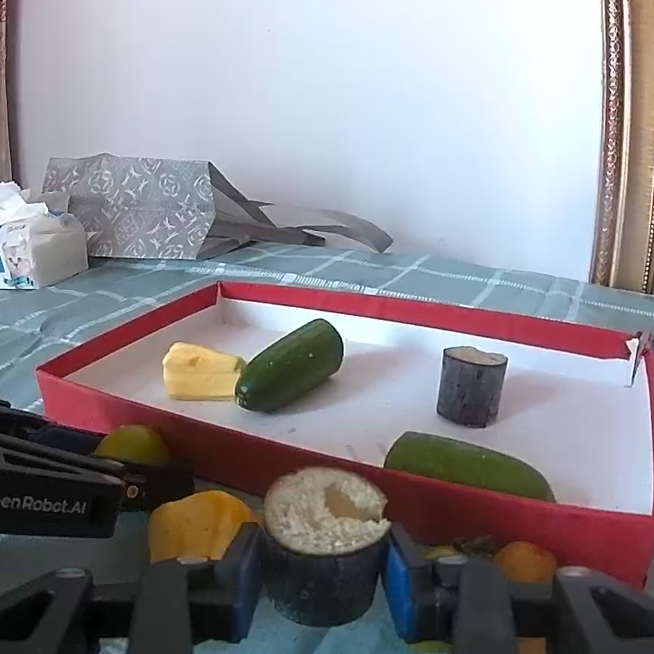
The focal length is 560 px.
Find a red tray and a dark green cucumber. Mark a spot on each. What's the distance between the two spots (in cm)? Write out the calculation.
Red tray: pixel (583, 399), depth ≈ 30.9 cm
Dark green cucumber: pixel (302, 358), depth ≈ 31.2 cm
Offset in the image plane ≈ 16.8 cm
Depth offset = 31.2 − 30.9 = 0.3 cm
Total distance = √(offset in the image plane² + depth offset²) = √(16.8² + 0.3²) = 16.8 cm
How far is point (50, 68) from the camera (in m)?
1.006
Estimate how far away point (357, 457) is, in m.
0.268
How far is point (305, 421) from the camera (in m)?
0.298
